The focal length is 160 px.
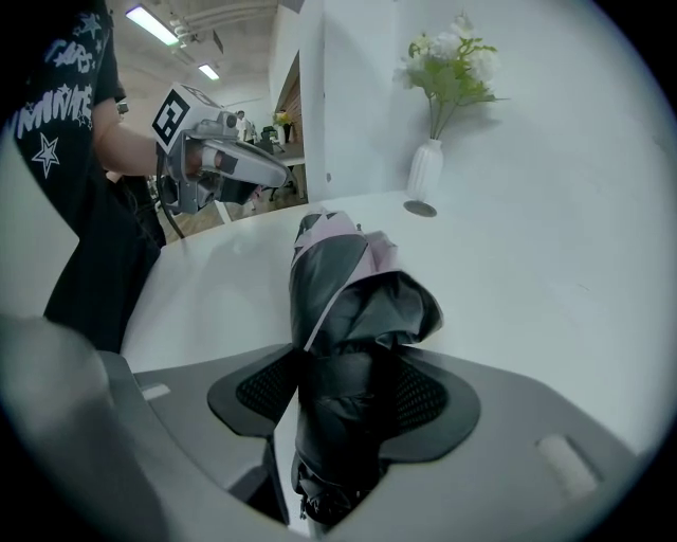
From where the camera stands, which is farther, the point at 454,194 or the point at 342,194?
the point at 342,194

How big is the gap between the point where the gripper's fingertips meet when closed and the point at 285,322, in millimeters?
55

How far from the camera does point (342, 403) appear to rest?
0.077m

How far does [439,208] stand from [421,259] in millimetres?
187

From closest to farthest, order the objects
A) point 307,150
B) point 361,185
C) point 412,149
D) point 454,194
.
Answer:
1. point 454,194
2. point 412,149
3. point 361,185
4. point 307,150

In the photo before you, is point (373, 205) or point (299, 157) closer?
point (373, 205)

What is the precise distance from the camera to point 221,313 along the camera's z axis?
143mm

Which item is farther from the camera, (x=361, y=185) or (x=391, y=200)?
(x=361, y=185)

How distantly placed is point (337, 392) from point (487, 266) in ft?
0.846

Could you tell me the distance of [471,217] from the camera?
0.853ft

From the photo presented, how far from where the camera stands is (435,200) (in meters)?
0.311

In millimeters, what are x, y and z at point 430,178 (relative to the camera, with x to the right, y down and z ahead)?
(181, -177, 269)

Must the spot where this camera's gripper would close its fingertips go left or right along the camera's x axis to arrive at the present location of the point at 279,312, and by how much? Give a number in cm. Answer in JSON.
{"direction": "left", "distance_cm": 5.1}

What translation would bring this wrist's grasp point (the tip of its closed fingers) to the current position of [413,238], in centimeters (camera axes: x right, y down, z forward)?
(11.9, -9.7, 12.0)

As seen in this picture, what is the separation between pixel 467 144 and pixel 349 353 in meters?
0.392

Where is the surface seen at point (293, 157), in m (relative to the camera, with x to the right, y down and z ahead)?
(-0.309, -0.749, 0.936)

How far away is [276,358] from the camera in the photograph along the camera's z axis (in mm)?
78

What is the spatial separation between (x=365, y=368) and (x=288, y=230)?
214mm

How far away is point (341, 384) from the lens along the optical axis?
0.080 meters

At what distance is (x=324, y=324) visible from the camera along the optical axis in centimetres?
8.9

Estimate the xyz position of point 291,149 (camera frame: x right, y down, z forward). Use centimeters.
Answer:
(-40.5, -100.2, 114.9)

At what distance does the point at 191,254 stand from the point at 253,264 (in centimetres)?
12.5

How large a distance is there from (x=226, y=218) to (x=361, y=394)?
1.258 meters

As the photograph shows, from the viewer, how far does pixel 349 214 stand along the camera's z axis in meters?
0.269

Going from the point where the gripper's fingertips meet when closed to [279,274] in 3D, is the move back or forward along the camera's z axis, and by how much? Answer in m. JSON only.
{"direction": "forward", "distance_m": 0.072}

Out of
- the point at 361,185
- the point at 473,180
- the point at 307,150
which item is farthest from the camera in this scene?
the point at 307,150

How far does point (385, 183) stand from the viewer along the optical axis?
48.8cm
